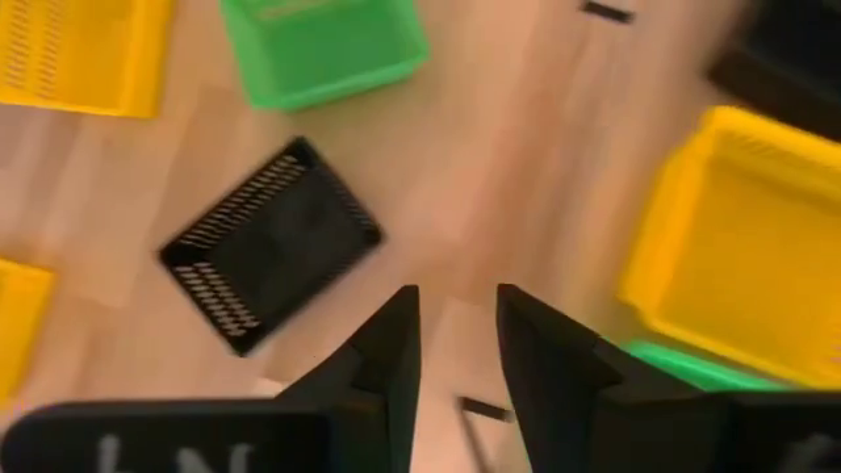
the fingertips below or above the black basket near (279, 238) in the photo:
Below
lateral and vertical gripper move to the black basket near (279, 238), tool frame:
14.6 cm left, 8.9 cm down
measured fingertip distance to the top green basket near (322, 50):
37.4 cm
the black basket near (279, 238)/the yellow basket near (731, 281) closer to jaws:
The yellow basket
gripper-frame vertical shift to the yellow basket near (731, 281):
5.8 cm down
